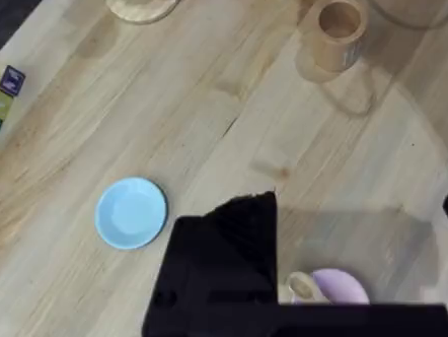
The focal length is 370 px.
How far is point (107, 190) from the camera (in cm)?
41.0
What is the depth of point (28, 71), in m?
0.462
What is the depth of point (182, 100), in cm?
44.1
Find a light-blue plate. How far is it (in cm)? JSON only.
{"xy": [131, 207], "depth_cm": 41.1}
